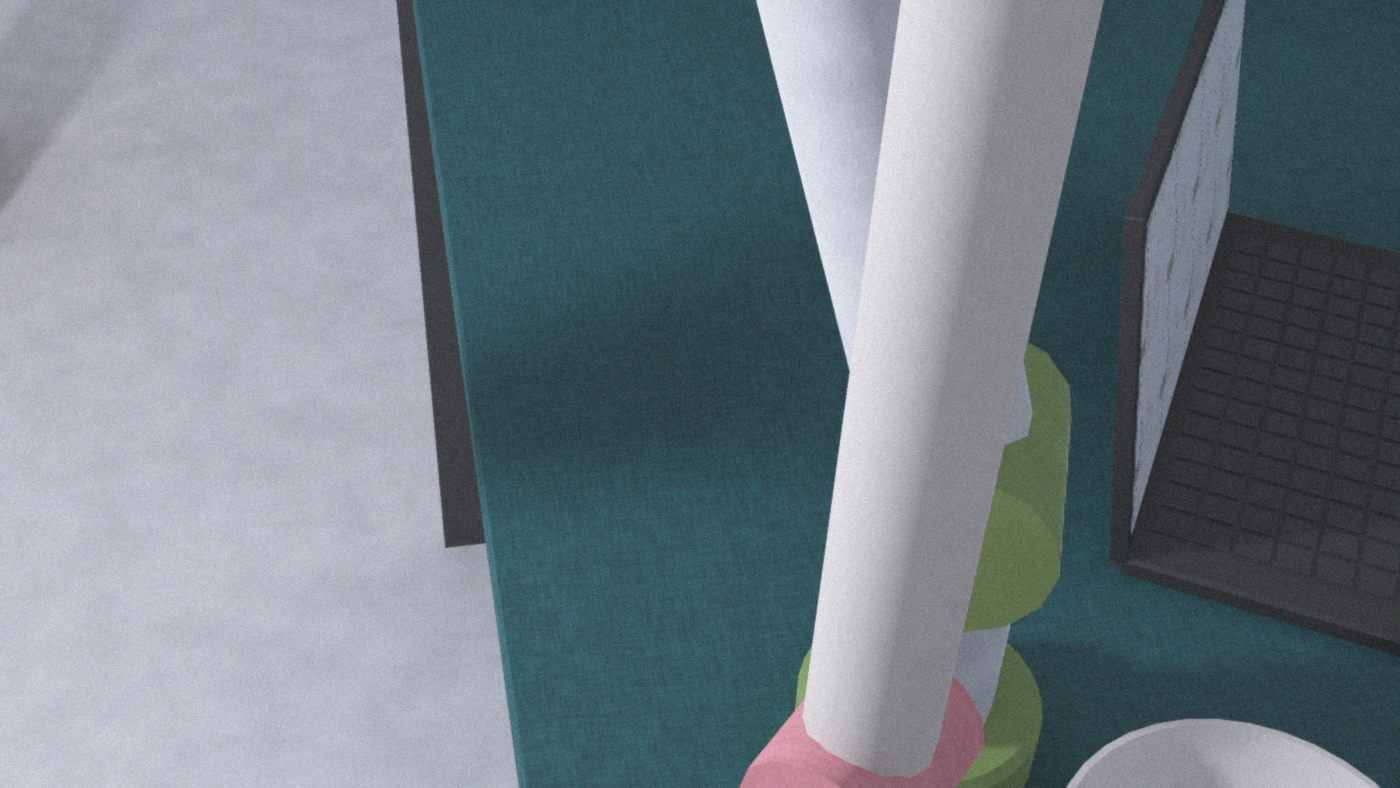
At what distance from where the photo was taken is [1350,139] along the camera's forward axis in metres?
1.13

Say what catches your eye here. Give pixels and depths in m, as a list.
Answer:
- laptop (1252, 384): 0.920 m

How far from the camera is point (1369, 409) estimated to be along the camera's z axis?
2.980 ft

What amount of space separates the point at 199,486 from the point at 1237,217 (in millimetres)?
1173

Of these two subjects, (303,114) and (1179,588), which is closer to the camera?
(1179,588)

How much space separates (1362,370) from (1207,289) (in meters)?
0.10

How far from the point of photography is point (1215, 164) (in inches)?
36.59

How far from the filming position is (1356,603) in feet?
2.65

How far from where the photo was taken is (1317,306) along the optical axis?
3.192ft

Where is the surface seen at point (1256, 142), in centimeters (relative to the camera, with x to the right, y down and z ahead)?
(35.7, -16.1, 112.2)

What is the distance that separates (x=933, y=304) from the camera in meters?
0.39

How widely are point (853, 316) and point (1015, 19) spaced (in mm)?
246

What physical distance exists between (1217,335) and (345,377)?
1224 mm

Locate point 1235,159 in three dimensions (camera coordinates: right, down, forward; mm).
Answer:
(338, -148, 1106)

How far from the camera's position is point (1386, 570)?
0.82 m

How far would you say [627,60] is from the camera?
3.844 feet

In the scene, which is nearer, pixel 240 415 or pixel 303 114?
pixel 240 415
